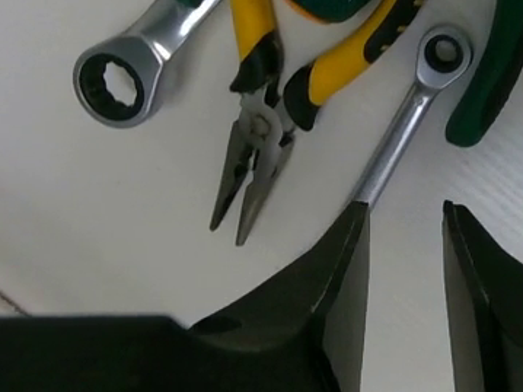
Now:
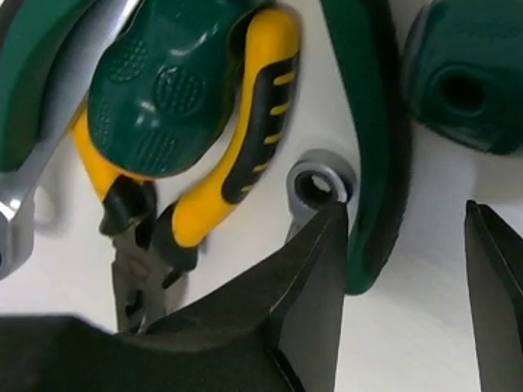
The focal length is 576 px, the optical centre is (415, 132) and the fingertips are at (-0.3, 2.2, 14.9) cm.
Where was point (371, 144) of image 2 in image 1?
[511, 7]
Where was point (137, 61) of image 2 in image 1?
out of view
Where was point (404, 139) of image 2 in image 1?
out of view
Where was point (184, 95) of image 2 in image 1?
out of view
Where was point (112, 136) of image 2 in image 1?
out of view
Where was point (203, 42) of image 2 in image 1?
out of view
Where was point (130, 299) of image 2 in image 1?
[242, 159]
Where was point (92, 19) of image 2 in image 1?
out of view
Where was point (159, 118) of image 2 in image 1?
out of view
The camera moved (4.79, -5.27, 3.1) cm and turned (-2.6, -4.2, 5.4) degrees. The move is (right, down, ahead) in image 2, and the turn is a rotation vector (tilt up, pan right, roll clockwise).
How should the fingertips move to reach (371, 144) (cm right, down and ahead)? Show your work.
Match in image 1: (511, 7)
Lens distortion: small
Corrected for the turn = (511, 7) rotated by (2.6, 4.2, -5.4) degrees = (542, -33)
Disparity in y = -33 - 144 = -177 px
Pixels from centre = -33 - 132 = -165 px
Depth = (focal length · move down - pixels from centre · move ahead) / disparity = (576 · (-5.27) - (-165) · 3.1) / (-177) = (-3035.52 - (-511.5)) / (-177) = -2524.02 / (-177) = 14.3 cm
Right of the camera = (x - centre x) · depth / focal length = (371 - 415) · 14.3 / 576 = -1.1 cm
Down from the camera = (y - centre y) · depth / focal length = (144 - 132) · 14.3 / 576 = 0.3 cm
Offset = (right, down, depth) - fingertips = (-1.1, 0.3, 14.3) - (-0.3, 2.2, 14.9) = (-0.8, -1.9, -0.6) cm
If I closed now, would that point be between the fingertips? maybe
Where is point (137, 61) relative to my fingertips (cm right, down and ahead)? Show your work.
Match in image 1: out of view, so can't triangulate
Estimated depth ≈ 13.3 cm
Right of the camera = (x - centre x) · depth / focal length = (137 - 415) · 13.3 / 576 = -6.4 cm
Down from the camera = (y - centre y) · depth / focal length = (61 - 132) · 13.3 / 576 = -1.6 cm
Offset = (right, down, depth) - fingertips = (-6.4, -1.6, 13.3) - (-0.3, 2.2, 14.9) = (-6.1, -3.8, -1.6) cm
If I closed now, would that point be between the fingertips? no
